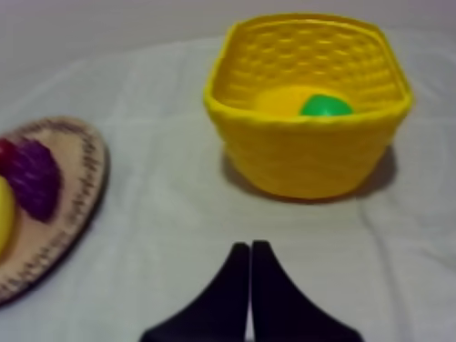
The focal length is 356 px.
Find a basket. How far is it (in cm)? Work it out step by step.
Location: (313, 156)
Edge pixels: (204, 102), (410, 110)
Apparent size = sqrt((410 - 204)^2 + (110 - 102)^2) = 206 px
Physical size ≈ 16.7 cm
Distance = focal length * physical size / apparent size = 356 * 16.7 / 206 = 28.9 cm
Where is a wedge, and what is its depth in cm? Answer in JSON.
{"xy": [325, 105], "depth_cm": 36.6}
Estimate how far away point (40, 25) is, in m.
0.54
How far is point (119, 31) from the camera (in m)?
0.57
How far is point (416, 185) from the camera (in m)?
0.34
